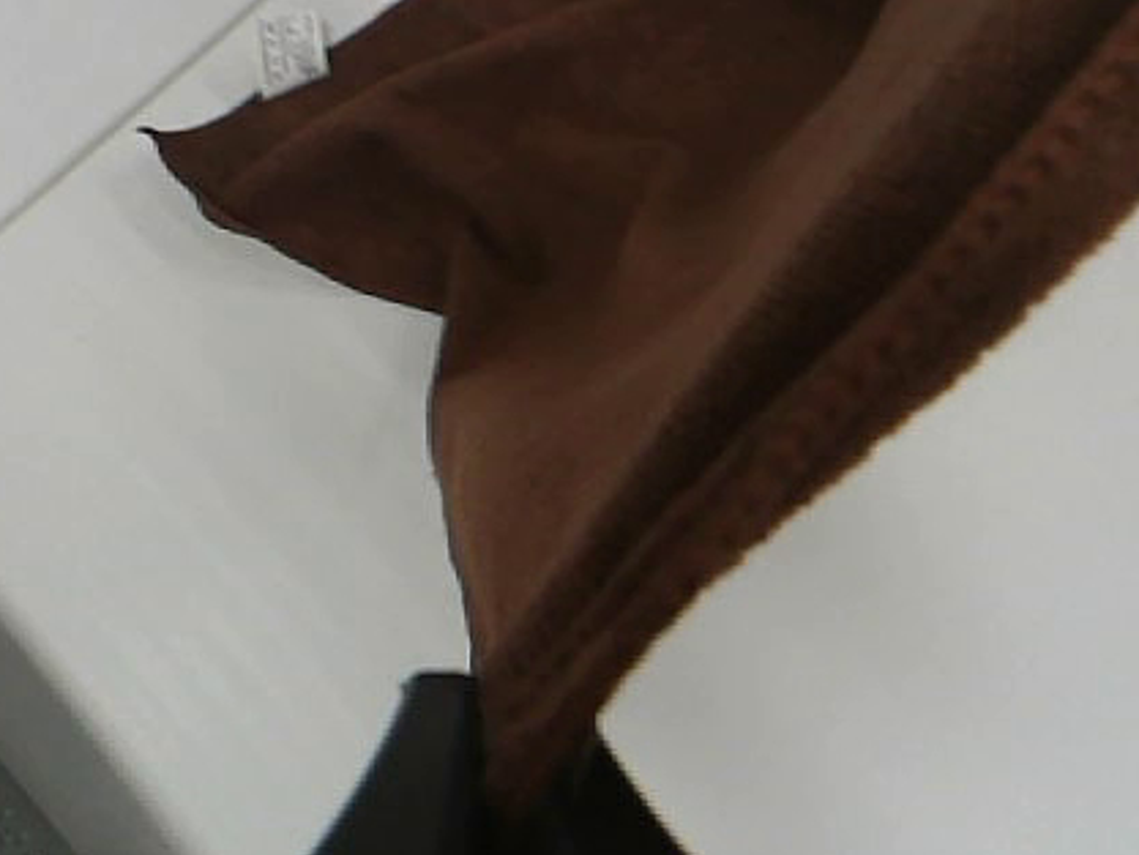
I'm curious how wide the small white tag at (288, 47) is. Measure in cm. Roughly 2.8 centimetres
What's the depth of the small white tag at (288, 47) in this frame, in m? Roughly 0.510 metres
